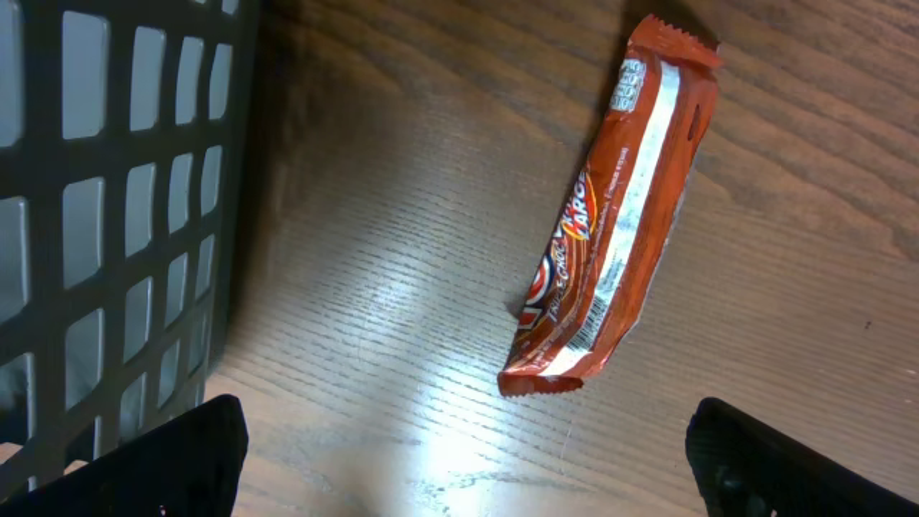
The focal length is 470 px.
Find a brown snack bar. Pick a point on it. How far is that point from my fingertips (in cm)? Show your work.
Where the fingertips would meet: pixel (458, 423), depth: about 9.5 cm
Brown snack bar: pixel (585, 299), depth: about 20.7 cm
Ahead = object depth - fingertip depth = 20.7 - 9.5 = 11.2 cm
Right of the fingertips: about 5.5 cm
Down from the fingertips: about -1.6 cm
Distance = sqrt(ahead^2 + right^2 + down^2) = sqrt(11.2^2 + 5.5^2 + (-1.6)^2) = 12.6 cm
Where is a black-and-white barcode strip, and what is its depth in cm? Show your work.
Location: (623, 236)
Edges: (563, 372), (678, 73)
Size in the image = sqrt((678 - 563)^2 + (372 - 73)^2) = 320 px
Actual size: about 13.5 cm
Depth = focal length * actual size / size in the image = 470 * 13.5 / 320 = 19.8 cm
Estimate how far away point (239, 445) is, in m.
0.099
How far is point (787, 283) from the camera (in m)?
0.230
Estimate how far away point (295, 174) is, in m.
0.228
